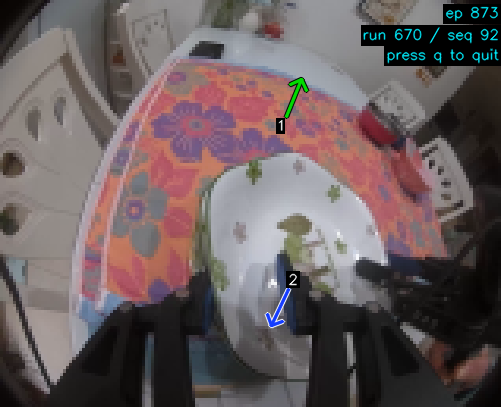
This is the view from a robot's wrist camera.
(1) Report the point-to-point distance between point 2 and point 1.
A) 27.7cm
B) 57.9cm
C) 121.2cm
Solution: B
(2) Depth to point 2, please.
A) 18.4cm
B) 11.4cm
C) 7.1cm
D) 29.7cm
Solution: B
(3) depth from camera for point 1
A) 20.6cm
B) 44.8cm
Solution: B
